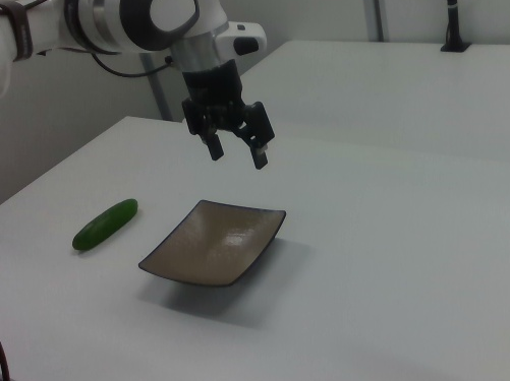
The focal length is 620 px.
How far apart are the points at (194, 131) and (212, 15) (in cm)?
20.9
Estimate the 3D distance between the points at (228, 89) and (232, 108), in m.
0.028
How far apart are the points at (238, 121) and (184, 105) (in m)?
0.100
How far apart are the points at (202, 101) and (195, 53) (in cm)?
7.4
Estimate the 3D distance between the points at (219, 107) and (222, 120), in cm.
2.0
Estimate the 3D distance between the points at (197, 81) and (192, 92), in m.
0.025
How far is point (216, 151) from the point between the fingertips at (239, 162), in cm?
4.5
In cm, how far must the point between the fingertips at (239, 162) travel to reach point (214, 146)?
4.9
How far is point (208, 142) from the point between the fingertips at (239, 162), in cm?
5.7
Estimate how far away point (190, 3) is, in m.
0.747
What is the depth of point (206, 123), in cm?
91.0
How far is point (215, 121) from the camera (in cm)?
90.5
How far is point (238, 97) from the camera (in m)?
0.868
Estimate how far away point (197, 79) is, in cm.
83.5
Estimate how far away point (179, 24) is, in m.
0.735
